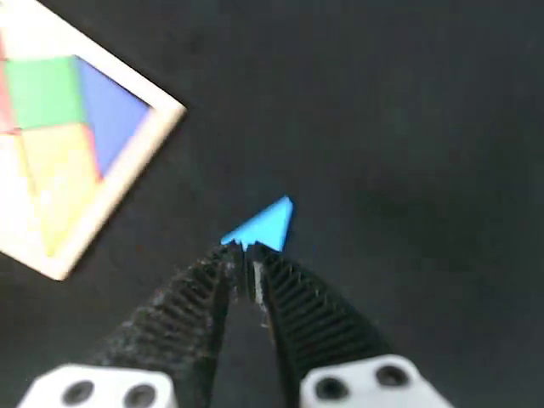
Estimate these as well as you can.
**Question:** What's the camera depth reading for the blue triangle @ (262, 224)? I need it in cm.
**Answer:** approximately 23.3 cm

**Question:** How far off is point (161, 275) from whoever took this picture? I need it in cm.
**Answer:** approximately 23.0 cm

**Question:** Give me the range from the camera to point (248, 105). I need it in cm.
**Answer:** approximately 22.0 cm

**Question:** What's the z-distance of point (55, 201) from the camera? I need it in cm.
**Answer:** approximately 21.0 cm

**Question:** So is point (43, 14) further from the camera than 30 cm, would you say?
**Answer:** no

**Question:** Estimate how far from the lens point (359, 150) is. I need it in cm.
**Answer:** approximately 23.5 cm

